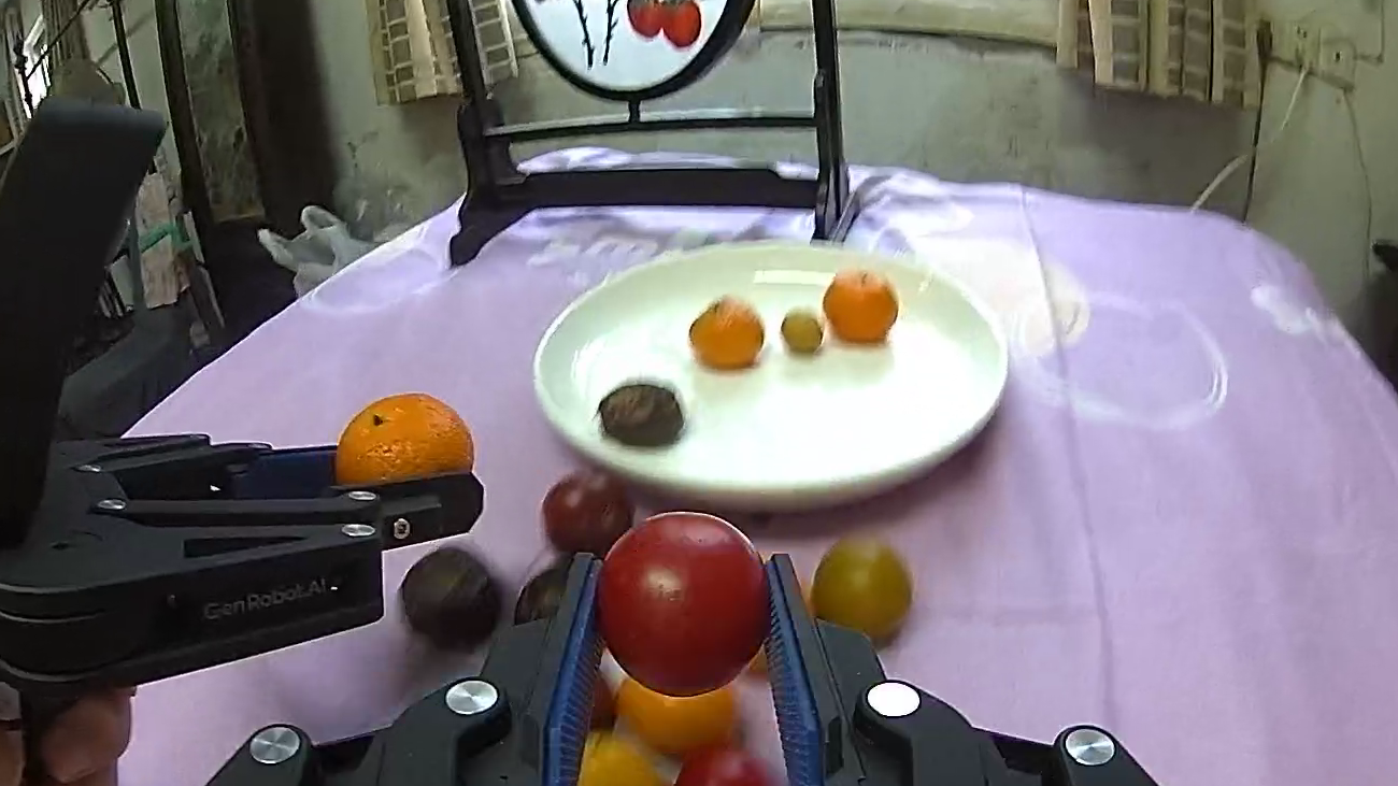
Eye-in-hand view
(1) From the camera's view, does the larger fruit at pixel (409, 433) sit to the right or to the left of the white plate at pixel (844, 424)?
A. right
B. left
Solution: B. left
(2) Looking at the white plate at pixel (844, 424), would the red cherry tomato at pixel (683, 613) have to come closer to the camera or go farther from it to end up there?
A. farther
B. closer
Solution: A. farther
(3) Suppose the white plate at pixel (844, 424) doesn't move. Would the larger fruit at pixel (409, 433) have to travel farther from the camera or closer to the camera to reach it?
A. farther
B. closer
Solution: A. farther
